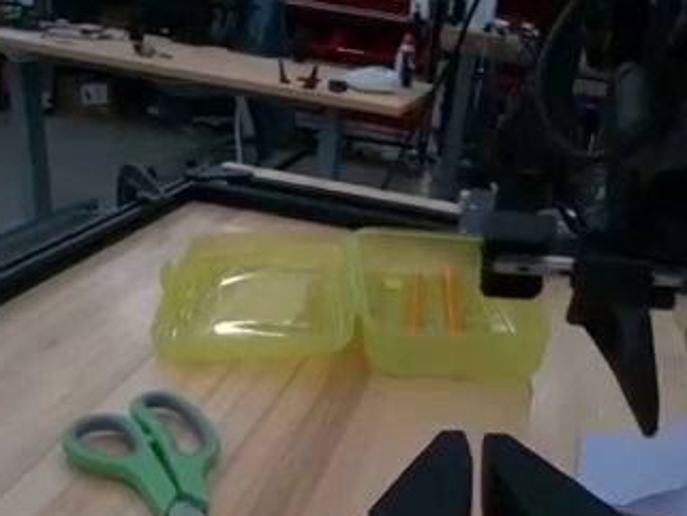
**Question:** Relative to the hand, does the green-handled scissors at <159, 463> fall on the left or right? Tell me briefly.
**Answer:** Looks like left.

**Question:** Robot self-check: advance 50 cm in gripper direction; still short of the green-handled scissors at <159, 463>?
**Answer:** Nope.

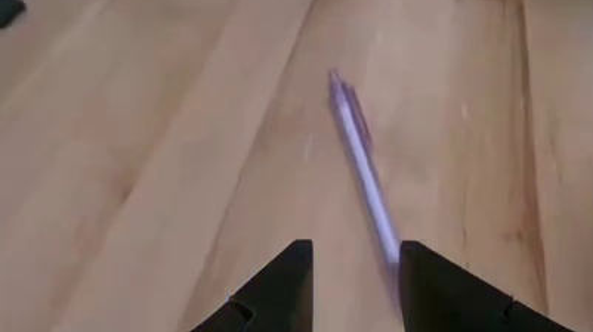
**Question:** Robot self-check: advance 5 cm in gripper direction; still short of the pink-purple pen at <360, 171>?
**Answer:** Yep.

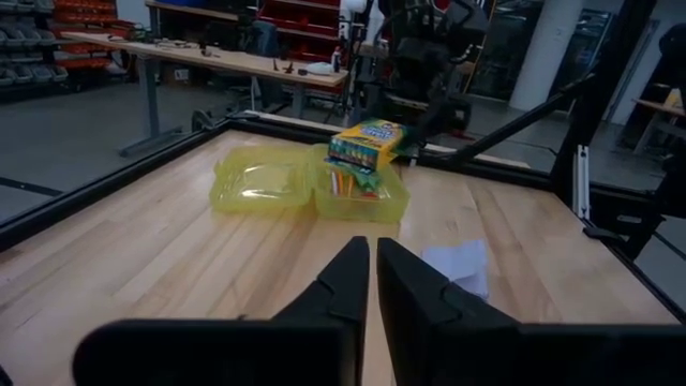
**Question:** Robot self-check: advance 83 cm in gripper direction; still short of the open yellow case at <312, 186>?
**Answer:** Nope.

